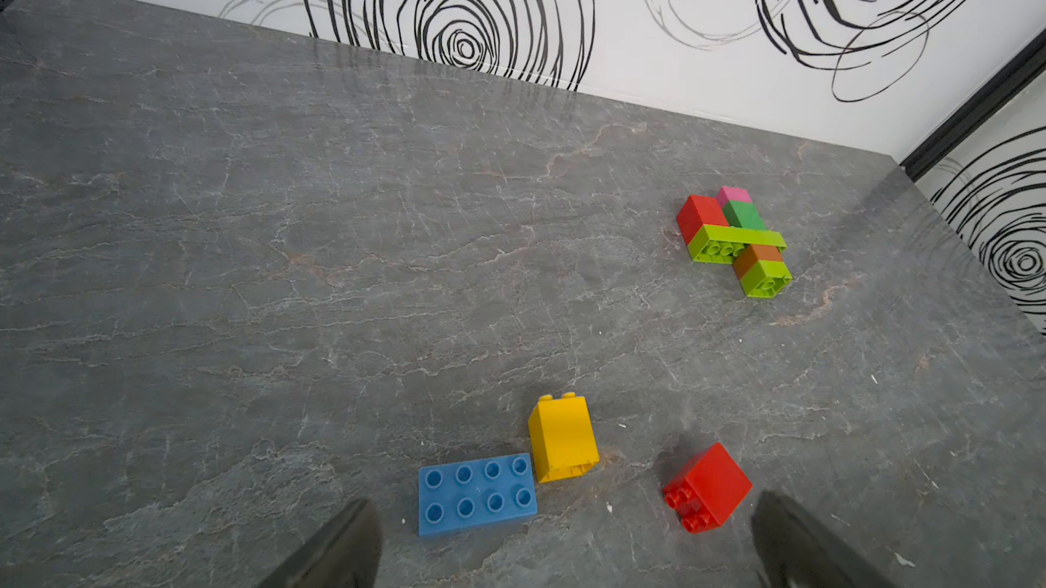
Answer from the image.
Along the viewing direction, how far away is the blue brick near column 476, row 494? about 227 millimeters
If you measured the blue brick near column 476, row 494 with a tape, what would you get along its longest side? about 63 millimeters
